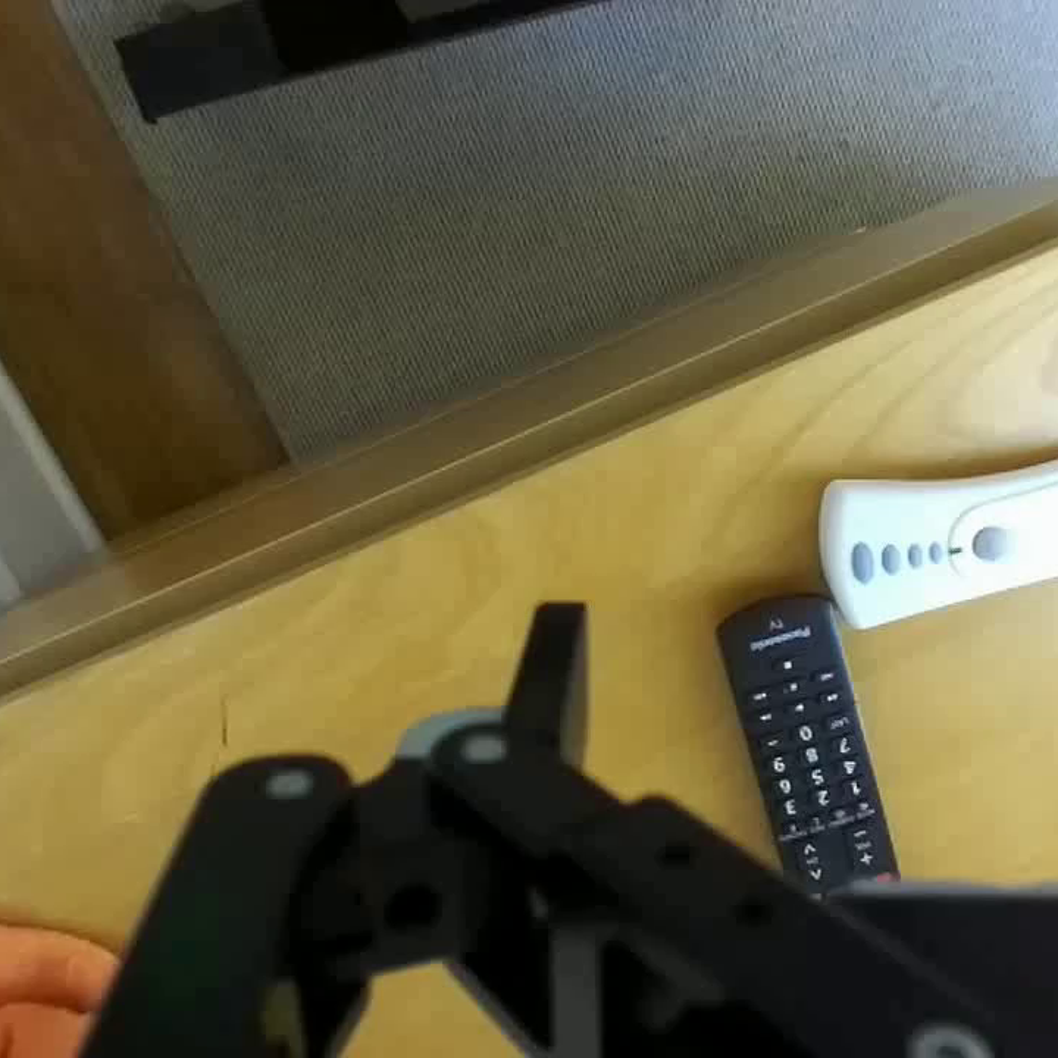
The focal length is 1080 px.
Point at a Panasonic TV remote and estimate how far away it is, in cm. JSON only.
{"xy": [813, 736], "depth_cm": 46.1}
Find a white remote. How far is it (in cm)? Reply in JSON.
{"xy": [982, 540], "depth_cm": 44.9}
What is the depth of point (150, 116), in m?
1.007
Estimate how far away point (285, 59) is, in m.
0.996
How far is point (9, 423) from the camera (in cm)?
116.0
